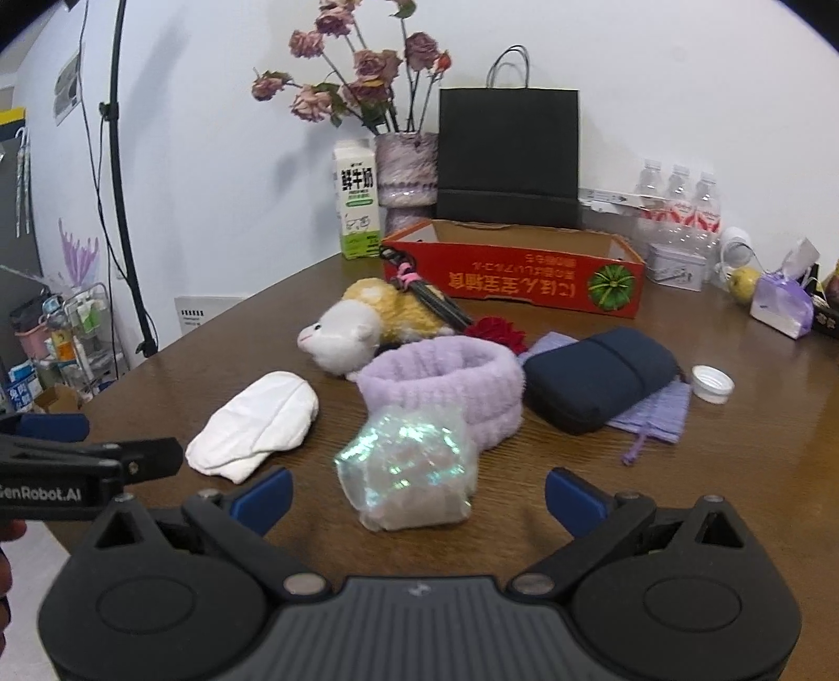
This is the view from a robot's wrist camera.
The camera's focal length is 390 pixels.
I'm wondering how far the glittery bag at (409, 471) is from the navy pouch at (581, 384). In inches, please.
About 5.5 inches.
i need the depth for the navy pouch at (581, 384)
In inches, please.
About 9.4 inches.
The red cardboard box at (540, 265) is how far from the camera in inches?
About 16.7 inches.
